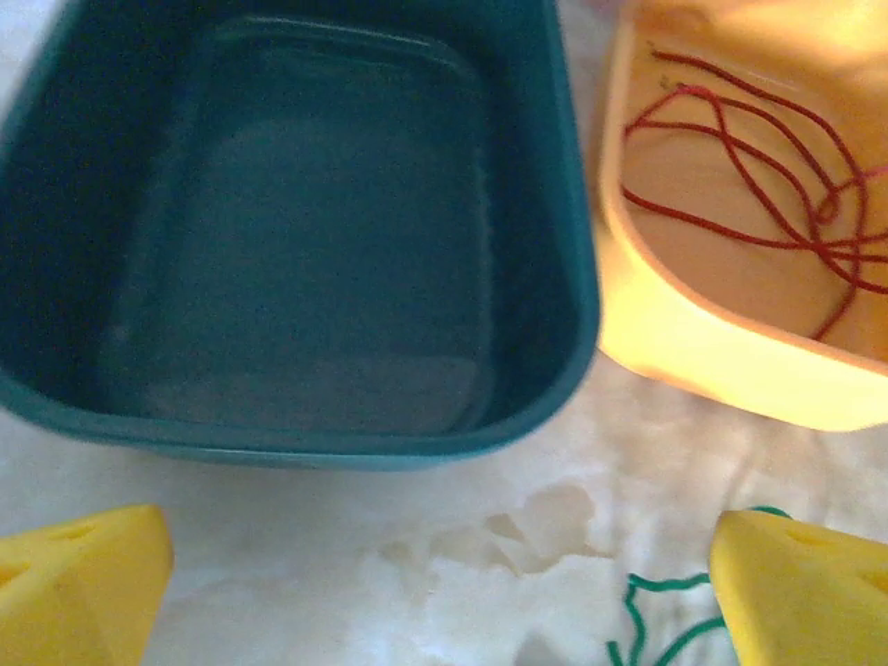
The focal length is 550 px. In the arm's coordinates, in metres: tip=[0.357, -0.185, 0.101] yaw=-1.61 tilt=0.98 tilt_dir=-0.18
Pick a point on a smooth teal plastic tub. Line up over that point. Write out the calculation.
Smooth teal plastic tub: at (294, 222)
Spot straight below the gripper: (380, 582)
Error right in the image ≈ -0.043 m
Error up in the image ≈ 0.132 m
Image right, in the arm's axes = (cos(yaw), sin(yaw)) = (cos(-1.61), sin(-1.61)) = (-0.039, -0.999)
Image up, in the arm's axes = (-sin(yaw), cos(yaw)) = (0.999, -0.039)
Move = error right × image right + error up × image up = -0.043 × (-0.039, -0.999) + 0.132 × (0.999, -0.039) = (0.134, 0.038) m
New position = tip + move = (0.357, -0.185) + (0.134, 0.038) = (0.491, -0.147) m
Length of the move = √(0.134² + 0.038²) = 0.139 m
Lined up before moving (within 0.02 m)? 0.139 ≥ 0.02, so no
